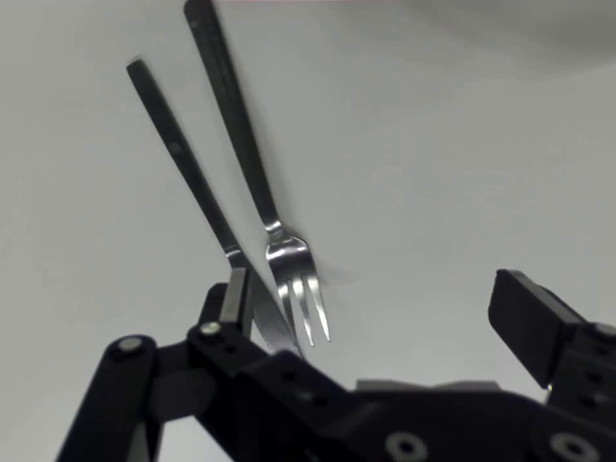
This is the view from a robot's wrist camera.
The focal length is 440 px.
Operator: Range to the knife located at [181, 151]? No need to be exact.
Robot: about 24 cm
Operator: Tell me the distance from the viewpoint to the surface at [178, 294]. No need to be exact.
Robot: about 26 cm
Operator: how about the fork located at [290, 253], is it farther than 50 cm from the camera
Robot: no
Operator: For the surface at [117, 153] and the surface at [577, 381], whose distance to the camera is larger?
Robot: the surface at [117, 153]
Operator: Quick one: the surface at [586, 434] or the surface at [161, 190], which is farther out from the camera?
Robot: the surface at [161, 190]
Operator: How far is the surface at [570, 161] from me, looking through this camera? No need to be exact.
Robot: about 22 cm
